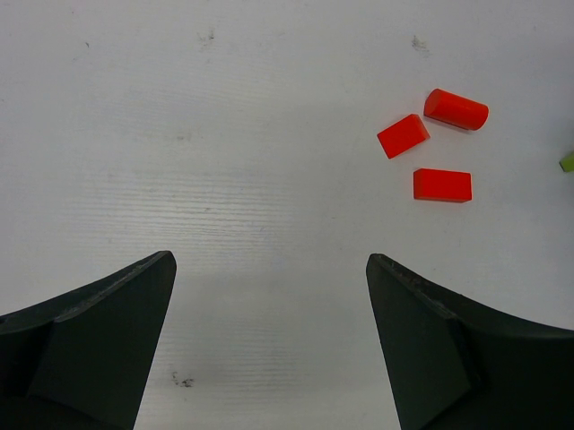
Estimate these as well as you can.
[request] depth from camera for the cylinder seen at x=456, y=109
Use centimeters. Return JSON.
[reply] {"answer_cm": 30.4}
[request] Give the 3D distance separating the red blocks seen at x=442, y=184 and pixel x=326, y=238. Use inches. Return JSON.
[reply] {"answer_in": 4.4}
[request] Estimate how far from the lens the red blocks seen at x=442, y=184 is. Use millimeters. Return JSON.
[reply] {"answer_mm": 302}
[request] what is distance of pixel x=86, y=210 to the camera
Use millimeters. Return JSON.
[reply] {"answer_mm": 255}
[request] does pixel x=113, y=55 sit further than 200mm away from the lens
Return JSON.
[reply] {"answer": true}
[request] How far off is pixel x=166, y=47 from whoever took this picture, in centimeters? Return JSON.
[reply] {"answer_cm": 28.0}
